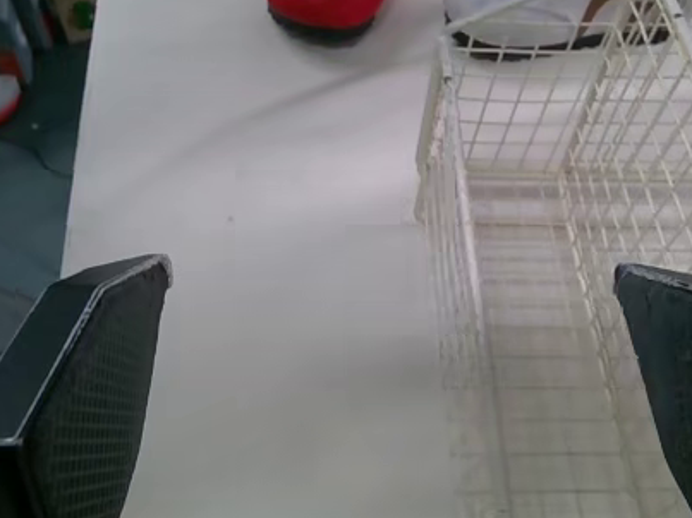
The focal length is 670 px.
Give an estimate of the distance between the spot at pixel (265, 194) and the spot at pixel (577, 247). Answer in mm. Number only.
150
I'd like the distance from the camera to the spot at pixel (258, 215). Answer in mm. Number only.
319
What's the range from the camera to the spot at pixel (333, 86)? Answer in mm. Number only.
372
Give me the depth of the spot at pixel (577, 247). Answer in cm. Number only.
30.6
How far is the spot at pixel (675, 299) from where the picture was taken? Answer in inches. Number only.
3.4
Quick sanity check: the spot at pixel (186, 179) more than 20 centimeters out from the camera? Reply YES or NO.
YES
